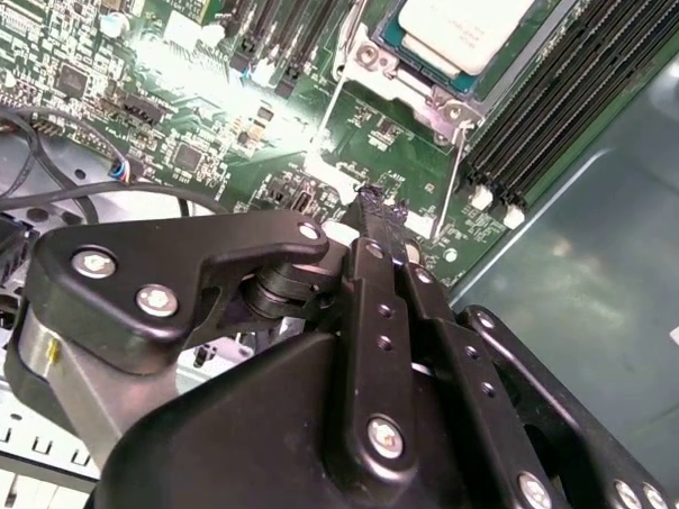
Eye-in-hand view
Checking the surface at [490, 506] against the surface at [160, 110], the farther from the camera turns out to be the surface at [160, 110].
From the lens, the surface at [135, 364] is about 2.7 inches away.
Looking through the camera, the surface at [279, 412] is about 2.6 inches away.
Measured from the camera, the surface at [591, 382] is 6.3 inches away.
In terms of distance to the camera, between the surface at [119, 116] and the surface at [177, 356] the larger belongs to the surface at [119, 116].
